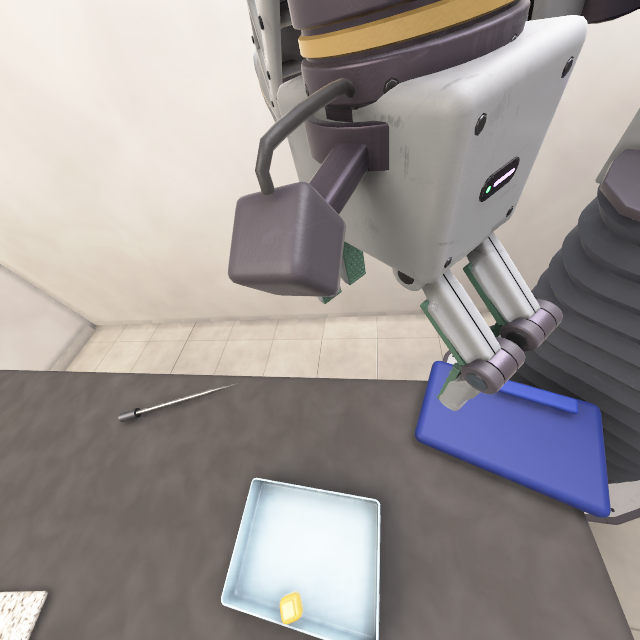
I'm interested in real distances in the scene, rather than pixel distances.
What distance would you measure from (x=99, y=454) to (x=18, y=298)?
182.5cm

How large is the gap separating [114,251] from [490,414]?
1625mm

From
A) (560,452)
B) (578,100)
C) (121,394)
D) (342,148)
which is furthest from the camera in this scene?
(578,100)

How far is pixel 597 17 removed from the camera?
26.9 cm

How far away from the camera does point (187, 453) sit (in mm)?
414

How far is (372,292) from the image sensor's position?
127.1cm

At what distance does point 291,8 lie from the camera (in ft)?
0.221

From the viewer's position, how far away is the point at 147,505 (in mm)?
380

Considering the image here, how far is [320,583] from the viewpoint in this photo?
28.9 cm

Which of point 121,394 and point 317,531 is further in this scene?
point 121,394

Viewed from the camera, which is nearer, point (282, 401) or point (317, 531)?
point (317, 531)

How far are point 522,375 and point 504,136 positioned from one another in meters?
0.532

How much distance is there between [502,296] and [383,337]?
48.90 inches

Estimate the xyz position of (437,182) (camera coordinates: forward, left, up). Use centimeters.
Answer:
(6.7, -3.1, 3.6)

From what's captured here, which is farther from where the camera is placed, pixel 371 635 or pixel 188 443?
pixel 188 443

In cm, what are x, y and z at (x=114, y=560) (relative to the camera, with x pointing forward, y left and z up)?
(34.7, 28.4, -33.2)

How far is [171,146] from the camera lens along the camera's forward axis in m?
0.828

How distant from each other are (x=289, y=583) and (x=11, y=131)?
1491 millimetres

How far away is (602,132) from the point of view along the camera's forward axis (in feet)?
2.201

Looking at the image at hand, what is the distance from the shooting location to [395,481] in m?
0.332

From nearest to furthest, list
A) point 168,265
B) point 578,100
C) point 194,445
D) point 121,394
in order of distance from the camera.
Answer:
1. point 194,445
2. point 121,394
3. point 578,100
4. point 168,265

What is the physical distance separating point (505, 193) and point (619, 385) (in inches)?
17.79

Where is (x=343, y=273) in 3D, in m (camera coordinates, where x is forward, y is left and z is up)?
(0.222, -0.021, 0.041)
